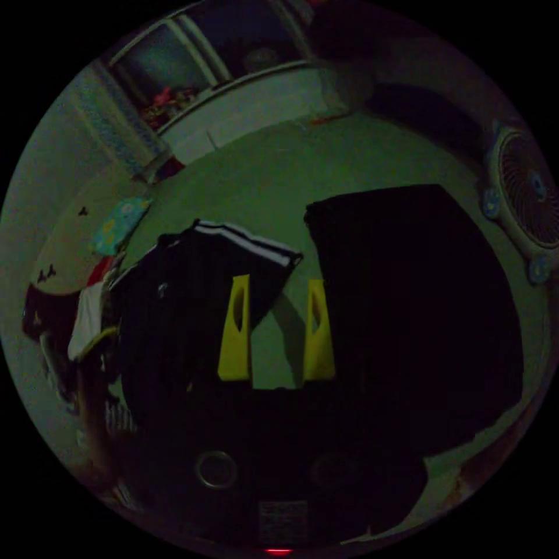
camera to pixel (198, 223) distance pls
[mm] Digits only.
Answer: 465
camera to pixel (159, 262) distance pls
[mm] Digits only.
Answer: 466
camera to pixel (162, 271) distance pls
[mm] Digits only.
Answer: 438
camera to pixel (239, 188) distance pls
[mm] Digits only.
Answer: 532
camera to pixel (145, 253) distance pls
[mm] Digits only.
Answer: 636
